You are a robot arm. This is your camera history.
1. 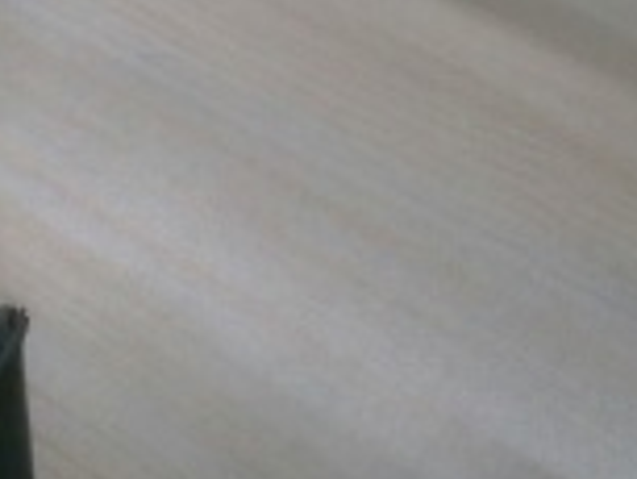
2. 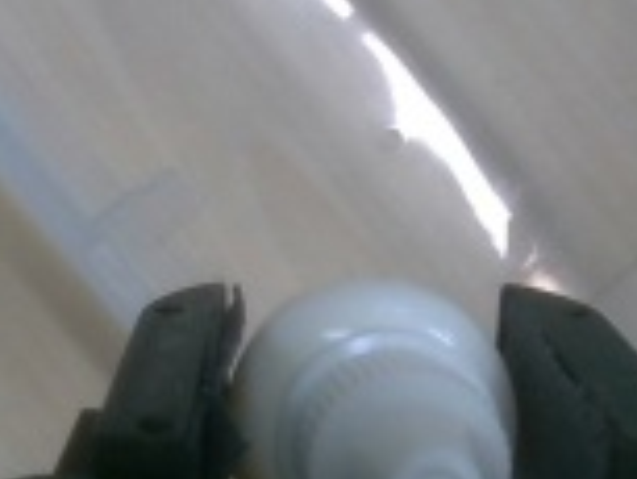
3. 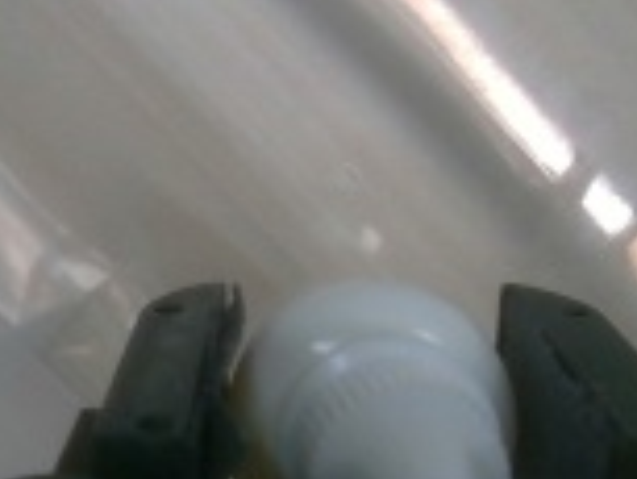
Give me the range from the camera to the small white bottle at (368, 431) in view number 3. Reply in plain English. That's 77 millimeters.
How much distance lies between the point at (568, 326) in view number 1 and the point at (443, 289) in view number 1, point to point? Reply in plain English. Just about 19 millimeters.
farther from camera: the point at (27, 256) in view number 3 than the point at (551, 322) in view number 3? yes
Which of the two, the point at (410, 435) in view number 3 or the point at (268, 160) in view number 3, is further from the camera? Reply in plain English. the point at (268, 160) in view number 3
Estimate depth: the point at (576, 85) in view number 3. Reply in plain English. Around 181 millimeters.
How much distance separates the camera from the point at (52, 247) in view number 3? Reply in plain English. It's roughly 181 millimeters from the lens.
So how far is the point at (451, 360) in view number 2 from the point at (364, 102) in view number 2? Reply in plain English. Close to 182 millimeters.
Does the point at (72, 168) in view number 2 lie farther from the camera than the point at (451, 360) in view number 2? yes
